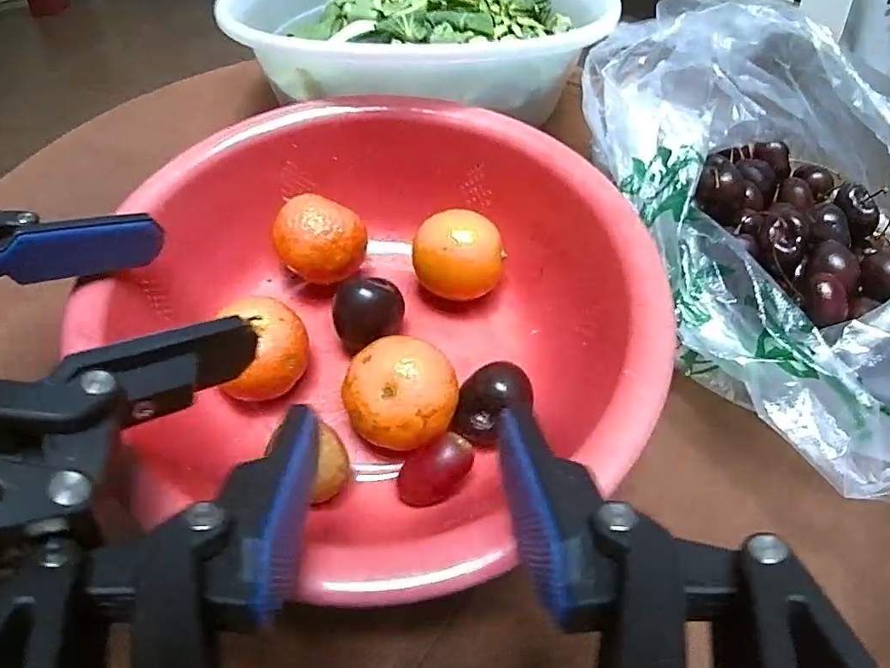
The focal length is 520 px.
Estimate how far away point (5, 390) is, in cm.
8.0
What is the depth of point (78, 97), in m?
1.39
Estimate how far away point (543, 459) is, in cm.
9.7
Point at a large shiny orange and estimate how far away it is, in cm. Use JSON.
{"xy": [317, 234], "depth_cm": 20.0}
